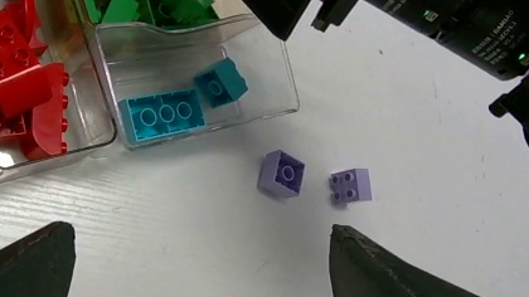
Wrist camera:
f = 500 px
- On the screen, to get to the cyan lego at 155,117, which vertical direction does the green lego at 121,10 need to take?
= down
- Which lateral direction in the image, right or left, should the green lego at 121,10 be shifted to align with the gripper?
= right
- As seen from the wrist camera, should the cyan lego at 155,117 be pushed left or right so that it lines up with the gripper?
= right
- i'm wondering: would 99mm forward leave the fingertips short of the green lego at 121,10?
= yes
